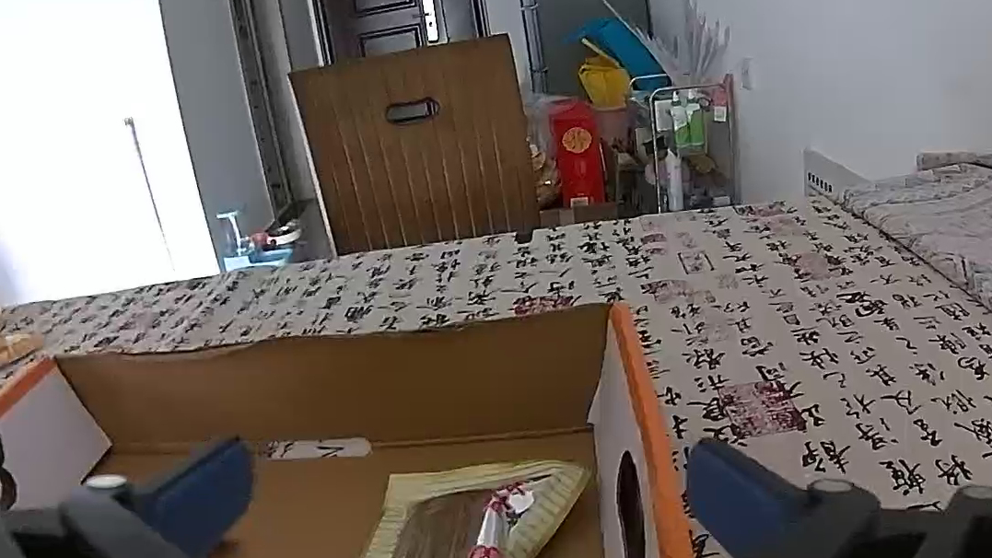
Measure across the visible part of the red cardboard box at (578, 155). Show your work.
Actual span: about 28.8 cm
Endpoints: (570, 99), (585, 203)
Span in the image = sqrt((585 - 570)^2 + (203 - 99)^2) = 105 px
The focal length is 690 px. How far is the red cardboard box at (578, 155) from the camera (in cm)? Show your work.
Distance = focal length * actual span / span in the image = 690 * 28.8 / 105 = 189.3 cm
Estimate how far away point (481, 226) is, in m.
1.183
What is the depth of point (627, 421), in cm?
24.7
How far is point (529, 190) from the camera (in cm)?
117.7
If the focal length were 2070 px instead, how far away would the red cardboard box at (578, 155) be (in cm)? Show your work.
Distance = focal length * actual span / span in the image = 2070 * 28.8 / 105 = 567.8 cm
